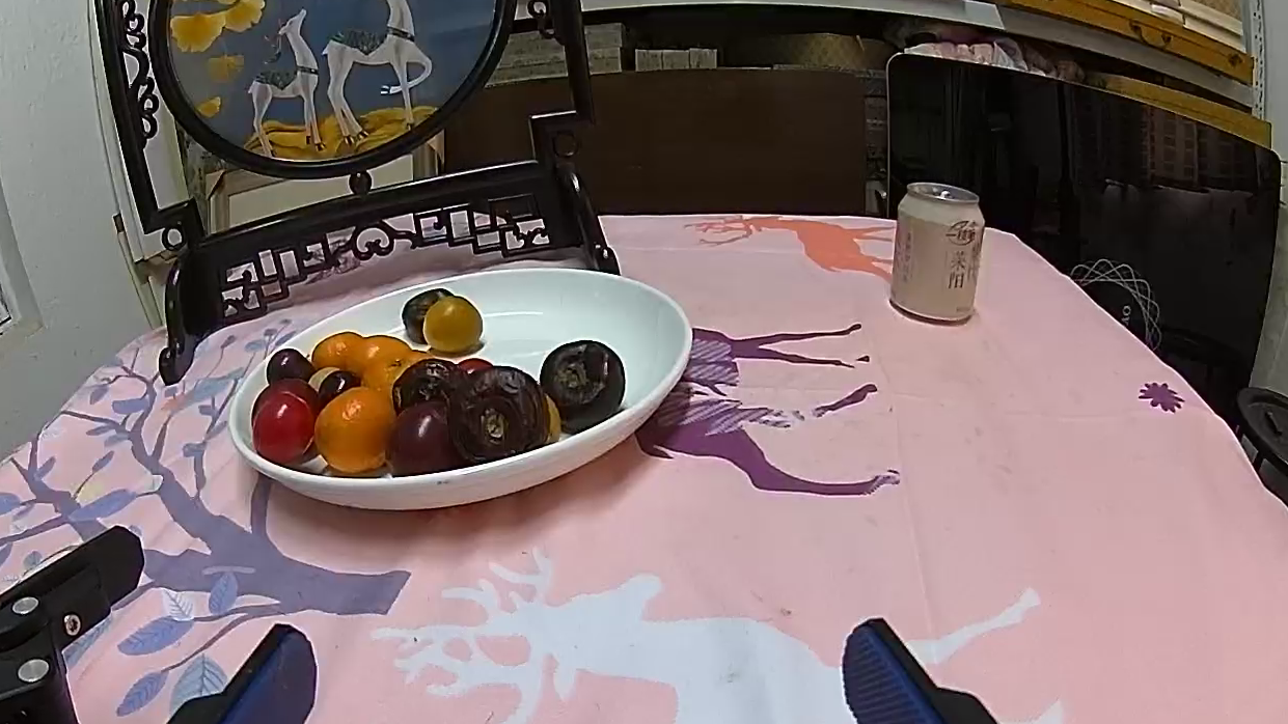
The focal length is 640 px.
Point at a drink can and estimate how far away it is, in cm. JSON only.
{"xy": [941, 226], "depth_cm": 35.5}
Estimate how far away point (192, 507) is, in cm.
29.6
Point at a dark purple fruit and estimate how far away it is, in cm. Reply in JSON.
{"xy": [497, 409], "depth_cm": 24.4}
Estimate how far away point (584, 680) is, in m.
0.200
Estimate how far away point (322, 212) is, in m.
0.482
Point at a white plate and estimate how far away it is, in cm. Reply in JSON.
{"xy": [531, 310], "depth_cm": 42.3}
